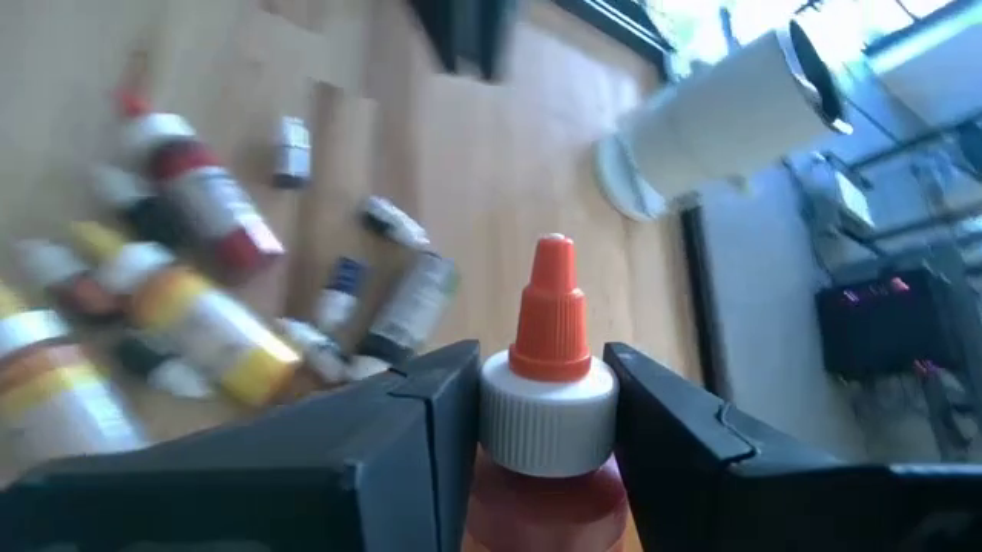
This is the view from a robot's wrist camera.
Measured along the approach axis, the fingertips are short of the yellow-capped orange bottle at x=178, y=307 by 11.9 centimeters.
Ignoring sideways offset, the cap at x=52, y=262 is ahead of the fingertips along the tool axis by 12.8 centimeters.
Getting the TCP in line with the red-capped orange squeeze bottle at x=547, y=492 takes 0.2 centimeters to the left and 1.1 centimeters down.
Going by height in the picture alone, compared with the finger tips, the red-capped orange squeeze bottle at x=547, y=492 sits lower.
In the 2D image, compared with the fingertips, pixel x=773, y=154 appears higher.
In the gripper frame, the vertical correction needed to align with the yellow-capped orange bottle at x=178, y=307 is 4.0 centimeters down.
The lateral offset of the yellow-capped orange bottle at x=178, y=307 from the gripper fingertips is 16.4 centimeters to the left.
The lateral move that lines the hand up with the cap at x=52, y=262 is 22.6 centimeters to the left.
